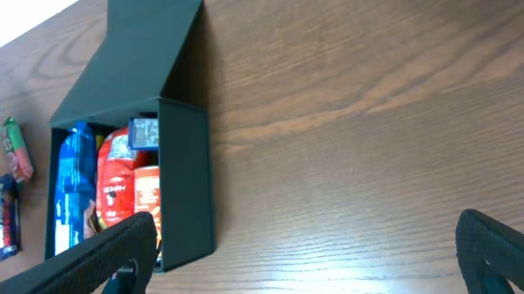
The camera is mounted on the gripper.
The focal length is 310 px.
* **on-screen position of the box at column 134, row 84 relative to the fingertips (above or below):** above
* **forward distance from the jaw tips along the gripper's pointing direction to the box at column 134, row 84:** 282 millimetres
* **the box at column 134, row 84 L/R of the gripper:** left
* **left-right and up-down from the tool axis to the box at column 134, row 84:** left by 203 millimetres, then down by 42 millimetres
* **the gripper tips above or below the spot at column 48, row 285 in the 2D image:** above
